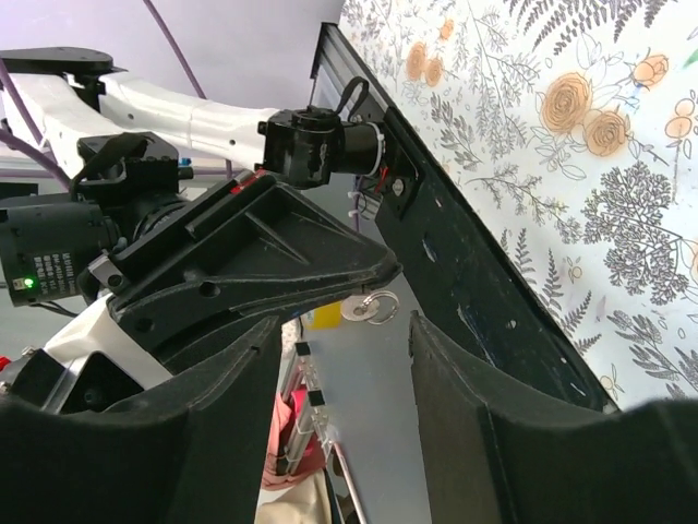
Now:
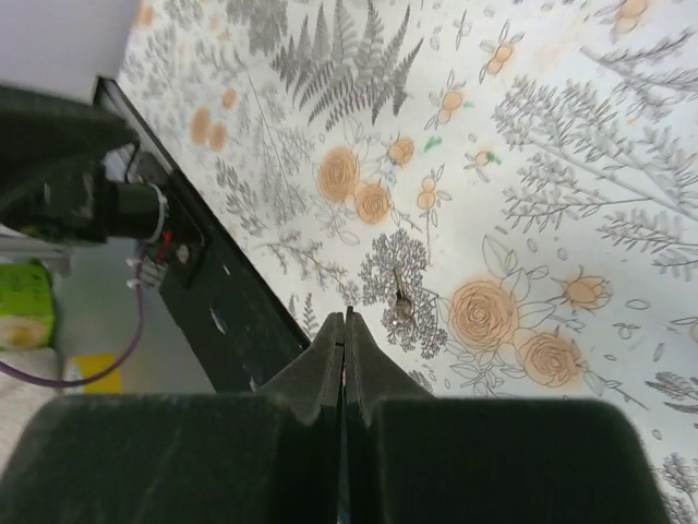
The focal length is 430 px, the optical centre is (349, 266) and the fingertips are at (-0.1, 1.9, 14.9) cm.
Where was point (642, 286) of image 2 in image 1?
out of view
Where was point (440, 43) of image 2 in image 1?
out of view
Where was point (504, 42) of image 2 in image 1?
out of view
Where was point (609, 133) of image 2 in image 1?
out of view
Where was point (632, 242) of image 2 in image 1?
out of view
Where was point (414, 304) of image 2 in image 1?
[648, 245]
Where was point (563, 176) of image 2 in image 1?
out of view
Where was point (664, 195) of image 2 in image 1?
out of view
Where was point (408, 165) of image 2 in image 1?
[658, 86]
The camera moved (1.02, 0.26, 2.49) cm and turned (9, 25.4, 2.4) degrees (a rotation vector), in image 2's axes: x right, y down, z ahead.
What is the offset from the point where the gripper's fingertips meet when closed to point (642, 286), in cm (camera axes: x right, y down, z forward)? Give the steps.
In image 1: out of view, so can't triangulate
Estimated depth ≈ 19.0 cm
Right of the camera ≈ 13.2 cm
Down from the camera ≈ 0.9 cm
Offset = (right, down, depth) − fingertips = (13.2, 0.9, 19.0) − (-0.1, 1.9, 14.9) = (13.3, -1.0, 4.1) cm
If I closed now, would that point be between the fingertips? no
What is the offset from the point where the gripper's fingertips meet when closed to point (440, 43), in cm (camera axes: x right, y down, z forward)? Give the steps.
In image 1: out of view, so can't triangulate
Estimated depth ≈ 26.2 cm
Right of the camera ≈ 5.6 cm
Down from the camera ≈ -13.8 cm
Offset = (right, down, depth) − fingertips = (5.6, -13.8, 26.2) − (-0.1, 1.9, 14.9) = (5.7, -15.7, 11.3) cm
If I closed now, would that point be between the fingertips? no
